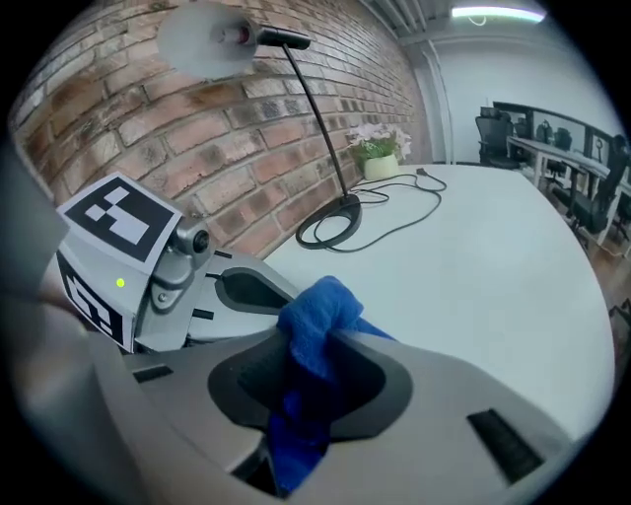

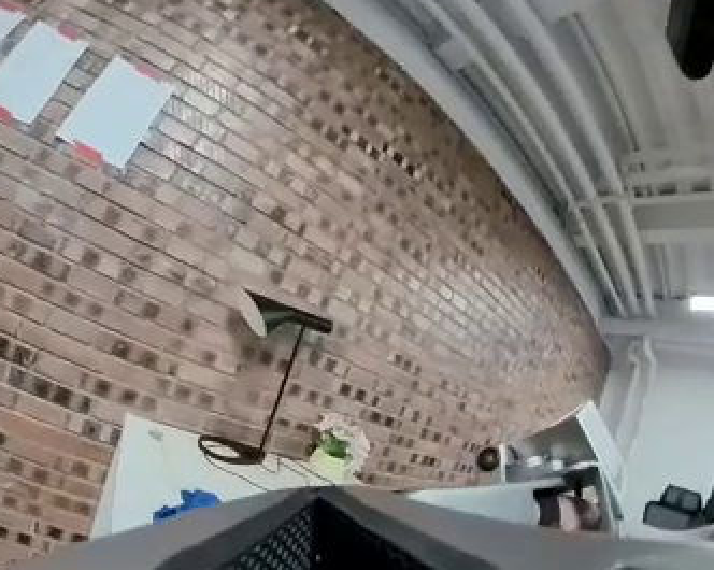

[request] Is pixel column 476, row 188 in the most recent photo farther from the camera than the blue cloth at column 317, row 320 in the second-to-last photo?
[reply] Yep
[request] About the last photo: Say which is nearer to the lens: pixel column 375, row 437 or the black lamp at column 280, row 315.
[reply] The black lamp at column 280, row 315
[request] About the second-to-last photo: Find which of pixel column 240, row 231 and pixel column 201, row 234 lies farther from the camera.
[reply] Pixel column 240, row 231
